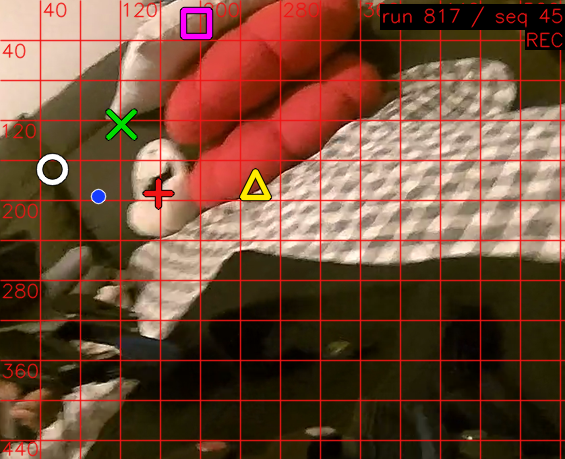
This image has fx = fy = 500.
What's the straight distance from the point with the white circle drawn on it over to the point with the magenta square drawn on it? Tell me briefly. 18.2 inches
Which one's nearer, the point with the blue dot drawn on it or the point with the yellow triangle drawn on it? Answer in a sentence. I'd say the point with the yellow triangle drawn on it.
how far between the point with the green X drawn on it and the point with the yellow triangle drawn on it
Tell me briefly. 16.7 inches or so.
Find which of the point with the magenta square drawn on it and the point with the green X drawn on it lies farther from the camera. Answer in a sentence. That would be the point with the green X drawn on it.
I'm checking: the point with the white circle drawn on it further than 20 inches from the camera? Yes.
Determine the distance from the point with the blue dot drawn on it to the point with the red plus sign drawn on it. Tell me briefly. Just about 6.6 inches.
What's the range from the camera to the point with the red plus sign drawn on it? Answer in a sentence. The depth is 34.2 inches.
